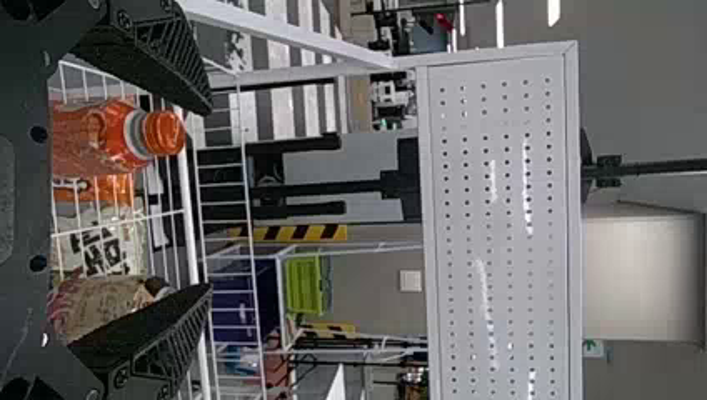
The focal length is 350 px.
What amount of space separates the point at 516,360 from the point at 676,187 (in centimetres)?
188.5

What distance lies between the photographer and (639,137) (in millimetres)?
2045

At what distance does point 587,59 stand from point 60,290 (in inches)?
125.44

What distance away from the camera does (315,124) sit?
2.420 meters

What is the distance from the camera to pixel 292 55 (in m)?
2.455

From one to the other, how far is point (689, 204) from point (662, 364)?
0.860 metres

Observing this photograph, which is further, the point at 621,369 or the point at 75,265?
the point at 621,369

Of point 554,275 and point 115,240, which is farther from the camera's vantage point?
point 115,240

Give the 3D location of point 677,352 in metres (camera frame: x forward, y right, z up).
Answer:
(1.771, 1.520, -0.788)

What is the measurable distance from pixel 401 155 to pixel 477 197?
2.588ft

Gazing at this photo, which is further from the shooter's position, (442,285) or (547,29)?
(547,29)

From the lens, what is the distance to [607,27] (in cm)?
243.3

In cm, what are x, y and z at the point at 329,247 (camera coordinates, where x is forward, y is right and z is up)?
(188.5, -22.6, -28.5)

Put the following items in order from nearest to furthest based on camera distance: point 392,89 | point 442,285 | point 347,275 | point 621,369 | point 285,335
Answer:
point 442,285 → point 285,335 → point 347,275 → point 621,369 → point 392,89

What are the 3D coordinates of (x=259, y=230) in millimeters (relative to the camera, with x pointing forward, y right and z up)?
(1987, -632, -207)

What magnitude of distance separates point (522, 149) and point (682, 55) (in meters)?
2.071

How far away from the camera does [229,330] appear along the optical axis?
1524 mm

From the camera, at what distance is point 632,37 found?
7.141 ft

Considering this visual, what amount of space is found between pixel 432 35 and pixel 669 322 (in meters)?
5.256

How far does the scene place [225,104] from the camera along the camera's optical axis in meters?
1.746

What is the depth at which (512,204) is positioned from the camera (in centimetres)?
42.9

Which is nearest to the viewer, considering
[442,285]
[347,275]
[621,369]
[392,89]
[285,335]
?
[442,285]

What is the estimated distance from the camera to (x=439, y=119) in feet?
1.423
